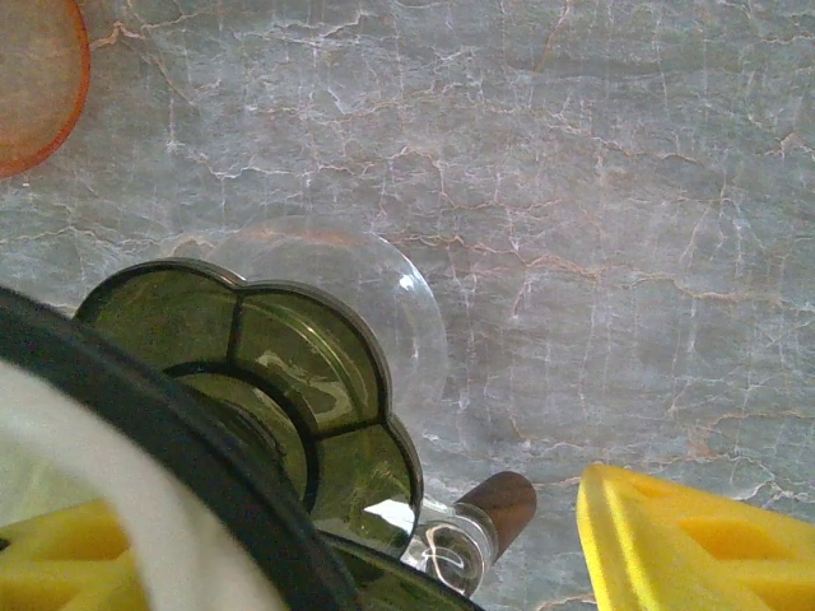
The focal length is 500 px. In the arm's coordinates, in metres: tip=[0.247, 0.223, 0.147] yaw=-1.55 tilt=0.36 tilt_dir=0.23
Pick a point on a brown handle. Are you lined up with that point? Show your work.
Brown handle: at (497, 503)
Spot straight below the gripper: (421, 446)
Offset right in the image: about 0.021 m
Offset up in the image: about -0.036 m
Image right, in the arm's axes = (cos(yaw), sin(yaw)) = (cos(-1.55), sin(-1.55)) = (0.021, -1.000)
Image up, in the arm's axes = (-sin(yaw), cos(yaw)) = (1.000, 0.021)
Move = offset right * image right + offset up * image up = 0.021 * (0.021, -1.000) + (-0.036) * (1.000, 0.021) = (-0.036, -0.022) m
Goal = tip + move = (0.247, 0.223) + (-0.036, -0.022) = (0.211, 0.201) m
Length of the move = sqrt((-0.036)^2 + (-0.022)^2) = 0.042 m
Lined up (within 0.02 m)? 0.042 >= 0.02, so no
